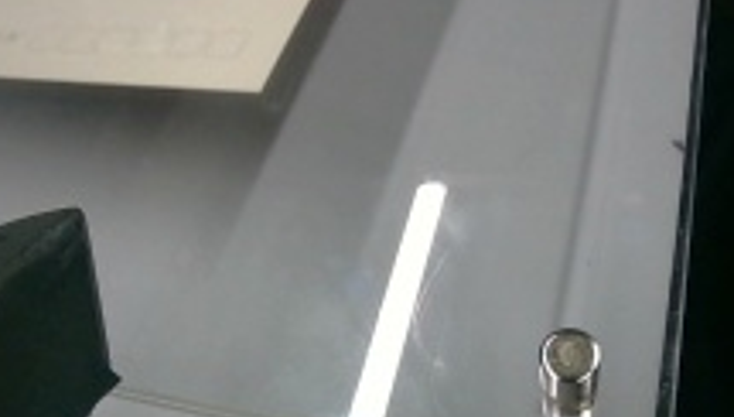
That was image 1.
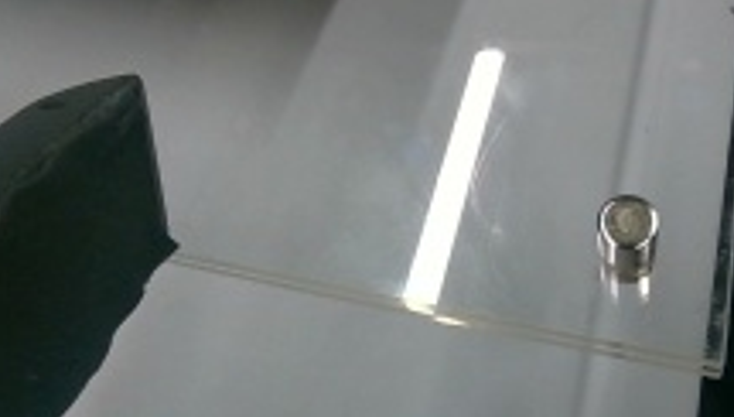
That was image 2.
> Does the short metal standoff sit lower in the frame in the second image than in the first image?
no
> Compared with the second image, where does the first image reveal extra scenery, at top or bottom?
top
